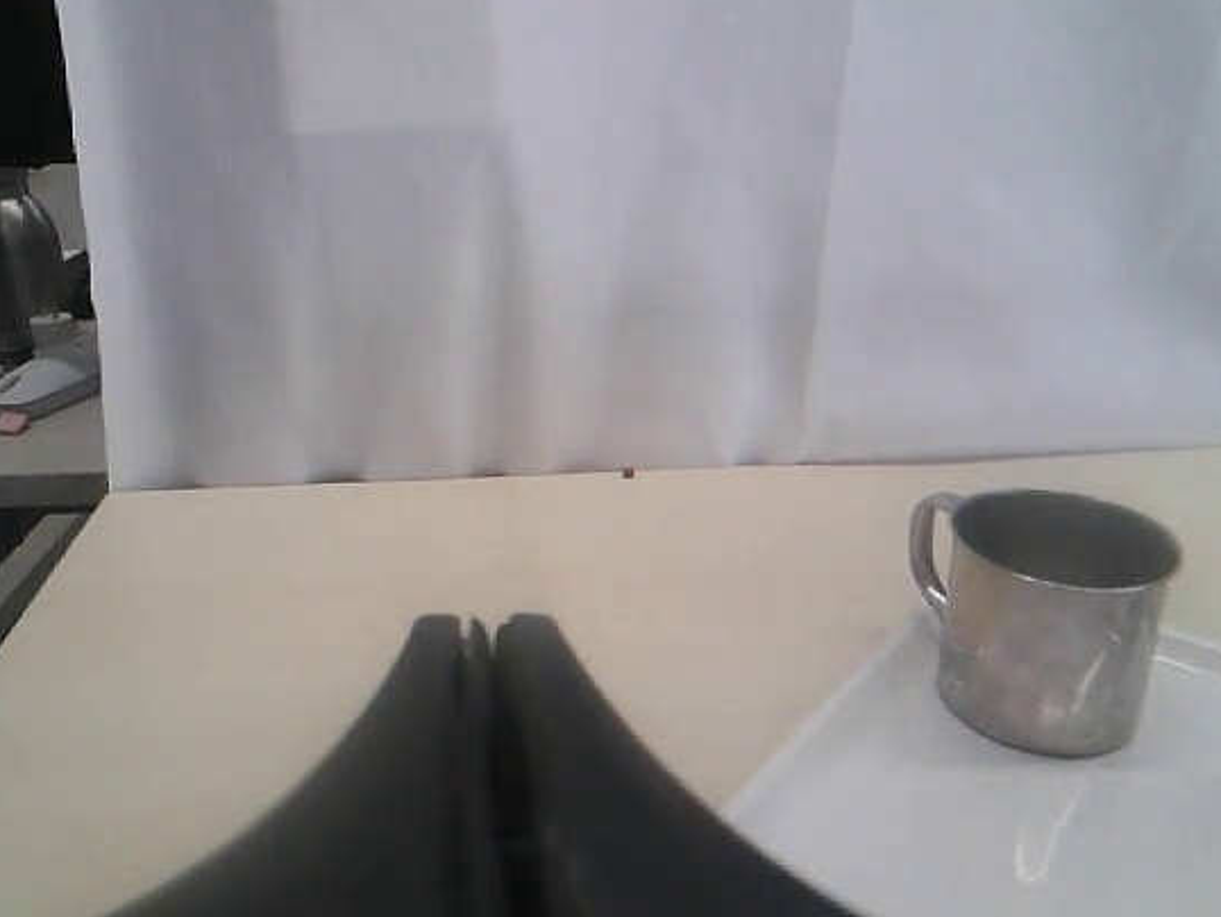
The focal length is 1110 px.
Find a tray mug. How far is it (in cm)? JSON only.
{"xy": [1045, 627], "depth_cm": 41.7}
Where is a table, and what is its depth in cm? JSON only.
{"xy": [298, 568], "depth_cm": 59.5}
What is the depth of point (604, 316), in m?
0.66
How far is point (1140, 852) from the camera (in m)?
0.39
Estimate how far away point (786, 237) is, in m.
0.64
